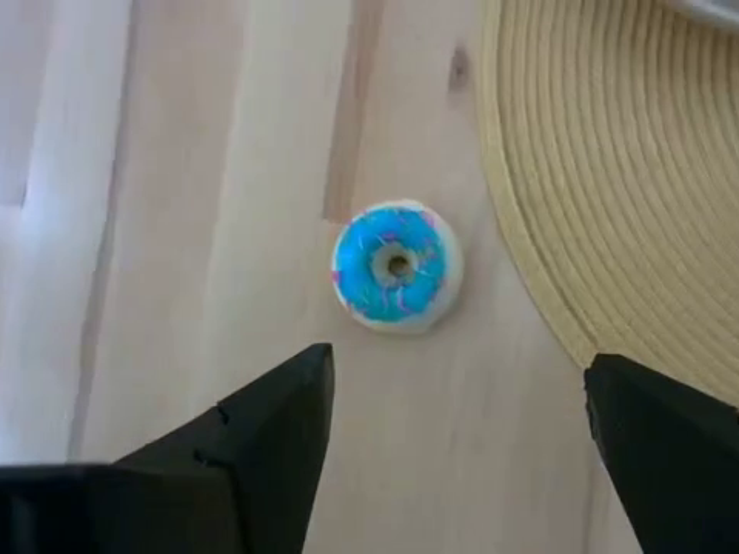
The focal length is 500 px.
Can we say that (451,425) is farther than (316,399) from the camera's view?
Yes

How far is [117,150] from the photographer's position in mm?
219

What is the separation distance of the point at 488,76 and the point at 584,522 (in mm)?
176

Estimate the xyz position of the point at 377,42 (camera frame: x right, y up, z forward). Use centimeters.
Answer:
(0.4, 9.5, 20.2)

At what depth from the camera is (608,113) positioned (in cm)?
18.3

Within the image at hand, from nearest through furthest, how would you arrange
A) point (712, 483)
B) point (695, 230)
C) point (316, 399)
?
point (712, 483) < point (316, 399) < point (695, 230)

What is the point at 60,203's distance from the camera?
8.77 inches

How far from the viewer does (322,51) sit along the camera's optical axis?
8.09 inches

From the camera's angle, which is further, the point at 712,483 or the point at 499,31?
the point at 499,31

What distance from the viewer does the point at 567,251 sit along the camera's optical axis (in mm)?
184

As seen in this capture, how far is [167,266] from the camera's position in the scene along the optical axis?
0.21 meters

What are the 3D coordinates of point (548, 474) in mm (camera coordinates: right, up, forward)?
(69, -76, 183)

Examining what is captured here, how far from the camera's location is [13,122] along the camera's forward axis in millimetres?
228

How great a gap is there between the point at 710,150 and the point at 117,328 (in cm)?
24.5

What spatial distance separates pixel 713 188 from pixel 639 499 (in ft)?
0.47

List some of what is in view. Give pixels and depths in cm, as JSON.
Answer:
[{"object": "mini blue donut", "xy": [396, 265], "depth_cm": 18.2}]

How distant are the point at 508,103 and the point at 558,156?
0.03 m

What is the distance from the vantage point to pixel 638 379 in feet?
0.27
